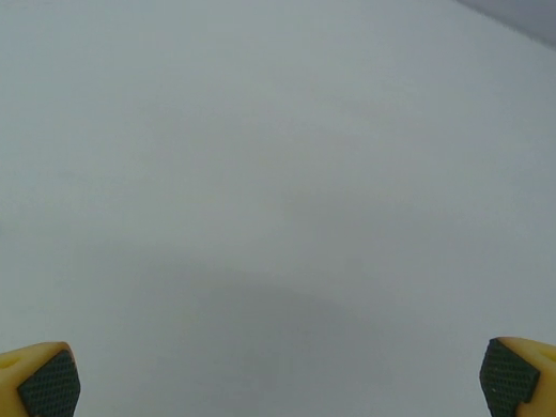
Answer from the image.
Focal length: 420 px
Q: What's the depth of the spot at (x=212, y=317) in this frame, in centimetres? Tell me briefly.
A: 20.1 cm, roughly.
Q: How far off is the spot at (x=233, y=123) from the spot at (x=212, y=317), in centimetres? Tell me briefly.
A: Looks like 12.0 cm.
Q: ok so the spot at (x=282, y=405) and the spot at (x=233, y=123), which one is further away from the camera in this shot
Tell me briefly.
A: The spot at (x=233, y=123) lies farther out.
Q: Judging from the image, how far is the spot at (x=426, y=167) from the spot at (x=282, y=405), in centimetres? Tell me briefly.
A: roughly 18.9 cm
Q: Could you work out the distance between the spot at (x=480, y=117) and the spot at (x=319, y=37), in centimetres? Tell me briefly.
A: About 14.9 cm.
